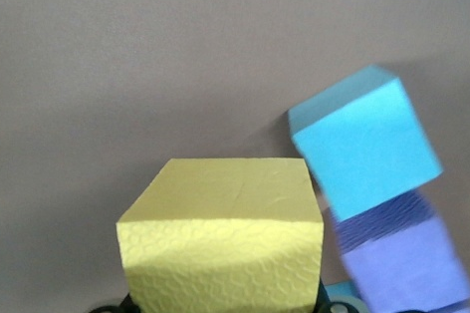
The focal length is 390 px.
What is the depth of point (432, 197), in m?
0.271
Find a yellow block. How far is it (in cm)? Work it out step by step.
Pixel: (221, 237)
Edge pixels: (122, 264), (319, 264)
Apparent span = 319 − 122 = 197 px
Real span ≈ 5.8 cm
Depth = focal length × real span ÷ apparent span = 390 × 5.8 ÷ 197 = 11.5 cm
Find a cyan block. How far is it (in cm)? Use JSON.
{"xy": [360, 140], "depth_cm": 20.0}
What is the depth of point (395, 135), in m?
0.198
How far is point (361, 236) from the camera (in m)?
0.227
